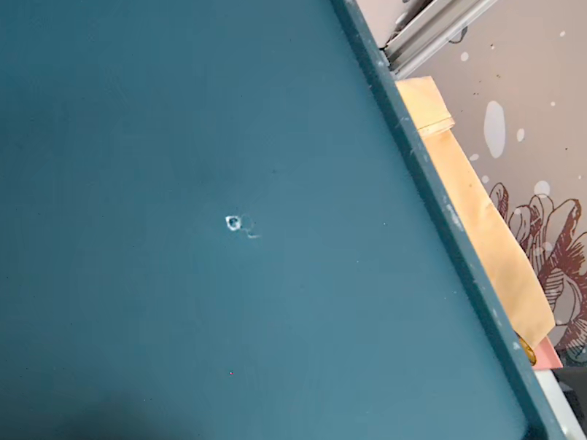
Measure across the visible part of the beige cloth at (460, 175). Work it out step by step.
Physical size ≈ 31.9 cm
Edges: (412, 79), (543, 339)
Apparent size = √((543 - 412)² + (339 - 79)²) = 291 px
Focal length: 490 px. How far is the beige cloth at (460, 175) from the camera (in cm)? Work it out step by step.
Depth = focal length · physical size / apparent size = 490 · 31.9 / 291 = 53.7 cm
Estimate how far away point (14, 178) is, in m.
0.10
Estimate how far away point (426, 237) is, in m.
0.17
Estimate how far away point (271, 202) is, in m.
0.13
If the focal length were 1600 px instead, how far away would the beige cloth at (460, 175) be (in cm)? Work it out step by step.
Depth = focal length · physical size / apparent size = 1600 · 31.9 / 291 = 175.4 cm
